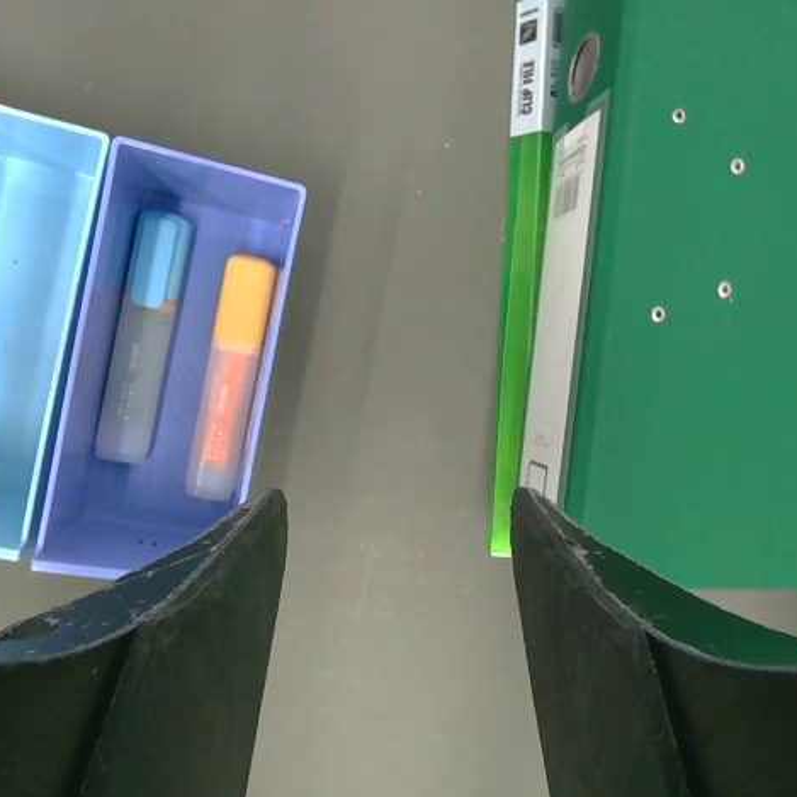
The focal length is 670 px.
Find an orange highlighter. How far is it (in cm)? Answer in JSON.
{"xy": [228, 374], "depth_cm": 31.9}
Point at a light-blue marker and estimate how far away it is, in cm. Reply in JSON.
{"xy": [143, 357], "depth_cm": 31.9}
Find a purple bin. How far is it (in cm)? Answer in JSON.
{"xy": [92, 519], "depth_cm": 32.4}
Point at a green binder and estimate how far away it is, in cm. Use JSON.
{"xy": [721, 340], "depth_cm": 28.6}
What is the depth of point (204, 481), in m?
0.323
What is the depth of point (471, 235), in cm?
35.2
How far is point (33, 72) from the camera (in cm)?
31.1
